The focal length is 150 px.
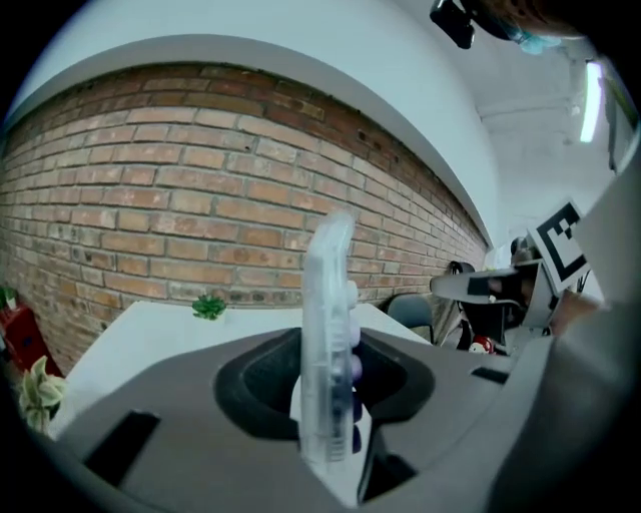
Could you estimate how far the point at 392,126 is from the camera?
39.9 cm

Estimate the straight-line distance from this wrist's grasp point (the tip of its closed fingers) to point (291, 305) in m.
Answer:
0.372

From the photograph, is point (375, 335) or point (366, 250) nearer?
point (375, 335)

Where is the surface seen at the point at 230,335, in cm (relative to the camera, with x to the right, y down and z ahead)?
(-19.7, 17.7, 28.3)

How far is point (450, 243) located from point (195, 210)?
1373 millimetres

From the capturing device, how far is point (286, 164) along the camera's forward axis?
0.365 metres

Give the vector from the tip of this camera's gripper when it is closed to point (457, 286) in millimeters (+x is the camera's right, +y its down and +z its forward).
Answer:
(149, -18, 26)

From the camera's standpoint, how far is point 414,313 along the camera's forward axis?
65.5 cm

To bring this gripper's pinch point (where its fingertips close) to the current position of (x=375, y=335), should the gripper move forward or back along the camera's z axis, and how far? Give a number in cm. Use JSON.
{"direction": "back", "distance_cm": 2.7}

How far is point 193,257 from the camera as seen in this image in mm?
312

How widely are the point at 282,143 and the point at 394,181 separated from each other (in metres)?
0.442

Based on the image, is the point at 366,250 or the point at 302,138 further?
the point at 366,250

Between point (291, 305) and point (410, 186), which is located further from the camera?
point (410, 186)

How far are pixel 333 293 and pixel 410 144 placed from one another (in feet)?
2.266

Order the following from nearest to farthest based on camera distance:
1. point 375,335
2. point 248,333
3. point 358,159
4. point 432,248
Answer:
1. point 375,335
2. point 248,333
3. point 358,159
4. point 432,248

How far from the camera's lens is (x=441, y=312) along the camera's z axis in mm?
1090

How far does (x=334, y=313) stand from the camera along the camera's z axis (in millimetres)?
82

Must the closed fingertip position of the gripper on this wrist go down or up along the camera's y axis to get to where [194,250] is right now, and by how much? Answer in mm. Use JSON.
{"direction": "up", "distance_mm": 65}

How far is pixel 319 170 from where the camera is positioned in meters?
0.407

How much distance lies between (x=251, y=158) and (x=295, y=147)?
0.410ft

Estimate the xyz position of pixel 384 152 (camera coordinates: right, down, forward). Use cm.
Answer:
(24.7, -39.7, 49.0)

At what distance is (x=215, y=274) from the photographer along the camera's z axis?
13.53 inches

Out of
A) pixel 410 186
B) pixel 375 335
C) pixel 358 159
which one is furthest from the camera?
pixel 410 186

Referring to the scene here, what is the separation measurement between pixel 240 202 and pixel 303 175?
0.608 feet

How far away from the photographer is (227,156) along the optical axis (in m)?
0.299

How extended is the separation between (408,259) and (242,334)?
72.3 cm

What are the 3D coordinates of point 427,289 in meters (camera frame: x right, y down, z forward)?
(0.684, 0.215, 0.834)
